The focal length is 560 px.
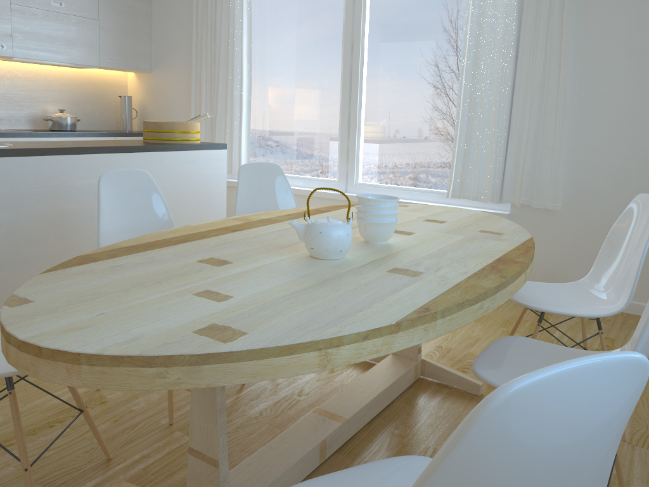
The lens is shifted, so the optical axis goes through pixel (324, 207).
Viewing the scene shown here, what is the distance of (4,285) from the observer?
270cm

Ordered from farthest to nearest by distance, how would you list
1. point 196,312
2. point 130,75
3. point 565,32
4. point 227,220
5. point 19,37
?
point 130,75, point 19,37, point 565,32, point 227,220, point 196,312

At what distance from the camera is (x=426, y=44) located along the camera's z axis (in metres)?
4.18

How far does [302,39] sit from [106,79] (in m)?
2.25

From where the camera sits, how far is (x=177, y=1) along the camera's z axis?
5407 mm

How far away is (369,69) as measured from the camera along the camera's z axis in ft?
14.6

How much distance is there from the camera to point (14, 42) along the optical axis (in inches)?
179

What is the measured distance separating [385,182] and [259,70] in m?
1.59

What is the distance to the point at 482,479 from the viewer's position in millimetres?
583

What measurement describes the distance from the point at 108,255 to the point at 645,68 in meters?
3.21

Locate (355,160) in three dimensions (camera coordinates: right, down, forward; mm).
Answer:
(256, -392, 4585)

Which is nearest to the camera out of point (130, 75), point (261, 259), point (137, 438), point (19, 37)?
point (261, 259)

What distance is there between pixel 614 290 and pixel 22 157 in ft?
8.86

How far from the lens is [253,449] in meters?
1.94

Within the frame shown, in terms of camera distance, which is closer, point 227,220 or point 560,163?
point 227,220

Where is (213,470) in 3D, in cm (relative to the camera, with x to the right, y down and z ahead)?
(-29, 68, 145)

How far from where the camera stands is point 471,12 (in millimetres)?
3800

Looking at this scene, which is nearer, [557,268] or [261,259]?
[261,259]

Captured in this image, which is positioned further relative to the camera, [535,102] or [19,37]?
[19,37]

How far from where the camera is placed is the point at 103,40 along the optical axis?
521cm

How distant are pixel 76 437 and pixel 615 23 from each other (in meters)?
3.57

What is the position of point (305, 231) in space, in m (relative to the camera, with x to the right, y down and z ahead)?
(-0.06, 0.07, 1.69)

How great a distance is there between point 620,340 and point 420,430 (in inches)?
62.5
